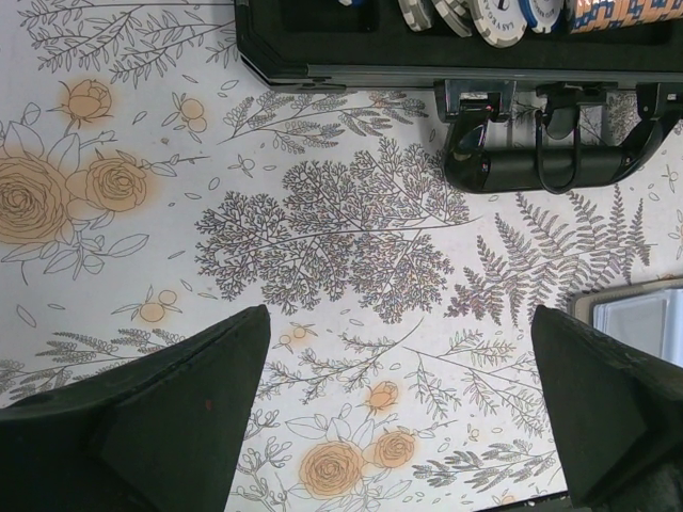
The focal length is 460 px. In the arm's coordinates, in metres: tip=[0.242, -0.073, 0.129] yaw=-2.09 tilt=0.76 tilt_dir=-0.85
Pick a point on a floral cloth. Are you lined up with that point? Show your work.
Floral cloth: pixel (183, 196)
Going straight down, the gripper lands at: (344, 260)
Offset right in the image ≈ -0.082 m
Offset up in the image ≈ 0.036 m
Image right, in the arm's axes = (cos(yaw), sin(yaw)) = (cos(-2.09), sin(-2.09)) = (-0.496, -0.868)
Image up, in the arm's axes = (-sin(yaw), cos(yaw)) = (0.868, -0.496)
Move = offset right × image right + offset up × image up = -0.082 × (-0.496, -0.868) + 0.036 × (0.868, -0.496) = (0.072, 0.053) m
Goal = tip + move = (0.242, -0.073) + (0.072, 0.053) = (0.314, -0.020) m
Distance to move = √(0.072² + 0.053²) = 0.089 m
Lined up (within 0.02 m)? 0.089 ≥ 0.02, so no
